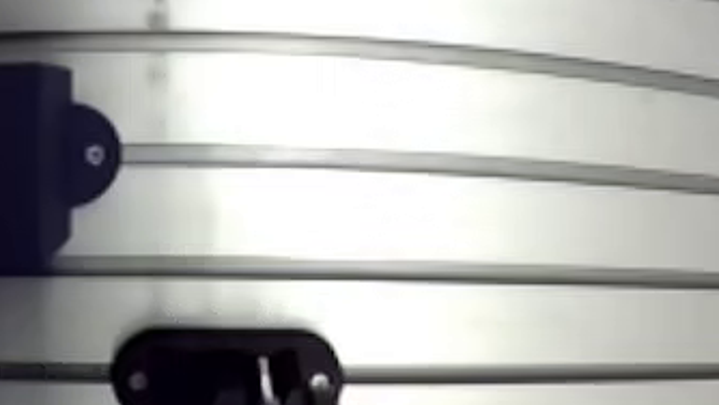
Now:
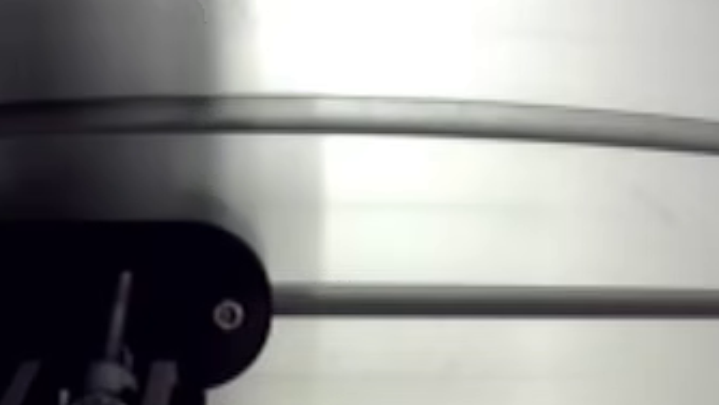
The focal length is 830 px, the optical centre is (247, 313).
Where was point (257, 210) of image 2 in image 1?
[330, 323]
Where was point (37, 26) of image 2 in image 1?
[209, 214]
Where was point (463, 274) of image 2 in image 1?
[444, 359]
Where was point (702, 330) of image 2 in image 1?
[588, 389]
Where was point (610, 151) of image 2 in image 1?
[528, 286]
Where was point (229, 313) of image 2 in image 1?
[319, 382]
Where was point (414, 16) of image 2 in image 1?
[420, 214]
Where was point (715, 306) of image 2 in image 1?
[596, 375]
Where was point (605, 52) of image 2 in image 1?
[526, 231]
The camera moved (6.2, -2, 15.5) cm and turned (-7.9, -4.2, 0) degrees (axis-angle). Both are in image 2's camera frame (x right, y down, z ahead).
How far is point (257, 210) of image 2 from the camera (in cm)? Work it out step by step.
Match in image 1: (330, 323)
Lens distortion: small
Without the rotation = (330, 323) rotated by (7.9, 4.2, 0) degrees = (393, 207)
Disparity in x = 393 - 257 = 136 px
Pixels from centre = 393 - 247 = 146 px
Depth = (focal length * move right - pixels from centre * move ahead) / disparity = (830 * 6.2 - 146 * 15.5) / 136 = (5146 - 2263) / 136 = 2883 / 136 = 21.2 cm
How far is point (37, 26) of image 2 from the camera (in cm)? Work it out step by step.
Match in image 1: (209, 214)
Lens distortion: too large to triangulate
Depth by eye ~ 19.3 cm
